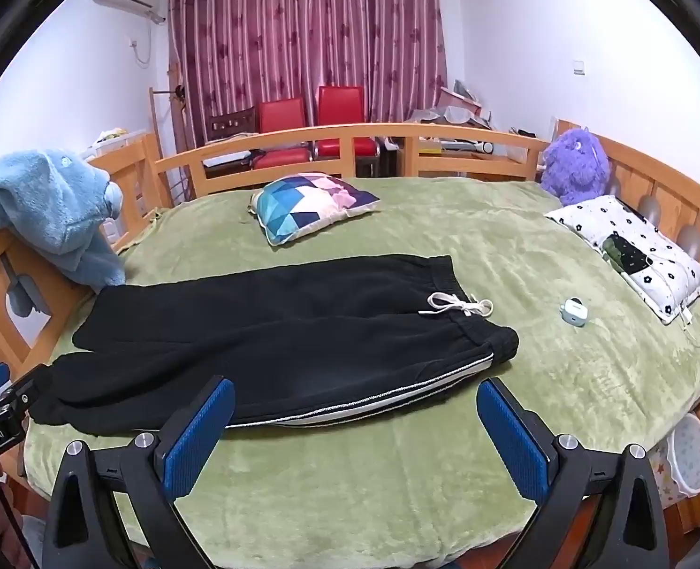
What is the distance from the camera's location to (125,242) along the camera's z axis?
33.67 inches

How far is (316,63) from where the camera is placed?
1.84 metres

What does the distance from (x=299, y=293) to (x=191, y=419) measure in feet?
1.63

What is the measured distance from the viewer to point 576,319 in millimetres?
457

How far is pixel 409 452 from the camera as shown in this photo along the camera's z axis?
315 millimetres

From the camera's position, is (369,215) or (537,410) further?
(369,215)

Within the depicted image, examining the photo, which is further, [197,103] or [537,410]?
[197,103]

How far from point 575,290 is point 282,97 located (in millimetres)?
2391

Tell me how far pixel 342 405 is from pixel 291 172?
1.04 m

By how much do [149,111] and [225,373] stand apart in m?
2.33

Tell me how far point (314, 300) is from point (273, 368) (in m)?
0.18

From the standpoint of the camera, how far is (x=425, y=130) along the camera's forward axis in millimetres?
1064

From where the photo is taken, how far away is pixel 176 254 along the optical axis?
0.79 m

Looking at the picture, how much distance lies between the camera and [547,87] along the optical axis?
1101mm

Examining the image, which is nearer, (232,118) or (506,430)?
(506,430)

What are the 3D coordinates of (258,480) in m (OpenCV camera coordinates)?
(-0.115, 0.239, 0.285)

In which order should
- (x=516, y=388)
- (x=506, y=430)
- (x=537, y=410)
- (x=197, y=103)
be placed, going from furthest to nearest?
(x=197, y=103)
(x=516, y=388)
(x=537, y=410)
(x=506, y=430)

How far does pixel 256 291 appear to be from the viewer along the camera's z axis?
0.57 metres

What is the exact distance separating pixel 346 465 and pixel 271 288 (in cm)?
37.9

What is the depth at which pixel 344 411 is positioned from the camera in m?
0.33

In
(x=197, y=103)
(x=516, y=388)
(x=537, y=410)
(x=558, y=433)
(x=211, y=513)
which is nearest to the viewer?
(x=211, y=513)

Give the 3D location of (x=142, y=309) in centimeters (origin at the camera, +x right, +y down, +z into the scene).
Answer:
(-49.6, 5.4, 55.9)

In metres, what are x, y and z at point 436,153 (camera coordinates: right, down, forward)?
(0.571, -0.886, 1.744)
